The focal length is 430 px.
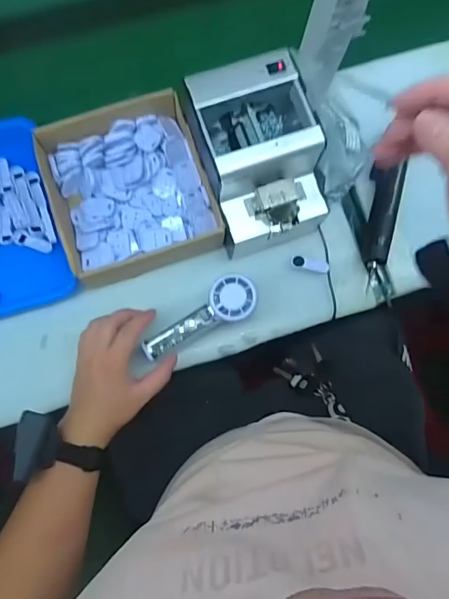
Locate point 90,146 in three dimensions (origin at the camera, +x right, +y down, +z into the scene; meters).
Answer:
(-0.176, -0.201, 0.564)

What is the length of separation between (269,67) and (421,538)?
46.0 centimetres

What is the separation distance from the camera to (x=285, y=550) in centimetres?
29.6

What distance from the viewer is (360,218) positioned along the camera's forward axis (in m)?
0.609

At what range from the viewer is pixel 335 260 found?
58.5 centimetres

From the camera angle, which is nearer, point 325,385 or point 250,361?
point 325,385

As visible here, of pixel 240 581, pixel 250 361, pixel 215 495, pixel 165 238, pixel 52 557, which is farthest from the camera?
pixel 250 361

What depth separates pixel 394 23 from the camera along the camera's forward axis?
0.849 metres

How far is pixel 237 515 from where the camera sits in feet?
1.130

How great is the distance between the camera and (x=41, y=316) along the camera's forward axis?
0.559 meters

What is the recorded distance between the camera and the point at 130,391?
49.4 cm

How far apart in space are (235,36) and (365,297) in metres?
0.707

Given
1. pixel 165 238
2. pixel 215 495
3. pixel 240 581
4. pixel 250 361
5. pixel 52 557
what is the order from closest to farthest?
1. pixel 240 581
2. pixel 215 495
3. pixel 52 557
4. pixel 165 238
5. pixel 250 361

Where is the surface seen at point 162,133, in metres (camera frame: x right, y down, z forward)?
(-0.082, -0.218, 0.564)

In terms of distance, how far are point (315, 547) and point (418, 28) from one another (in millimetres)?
941

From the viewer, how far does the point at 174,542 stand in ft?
1.065

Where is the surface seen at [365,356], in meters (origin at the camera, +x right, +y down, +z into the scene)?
(0.230, 0.093, 0.696)

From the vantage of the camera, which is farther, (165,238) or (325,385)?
(325,385)

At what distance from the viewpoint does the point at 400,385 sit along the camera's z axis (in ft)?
2.162

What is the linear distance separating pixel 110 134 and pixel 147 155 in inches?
2.25

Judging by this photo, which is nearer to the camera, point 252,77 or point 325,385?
point 252,77

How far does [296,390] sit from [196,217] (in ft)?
0.989

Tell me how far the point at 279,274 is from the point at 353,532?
0.341m
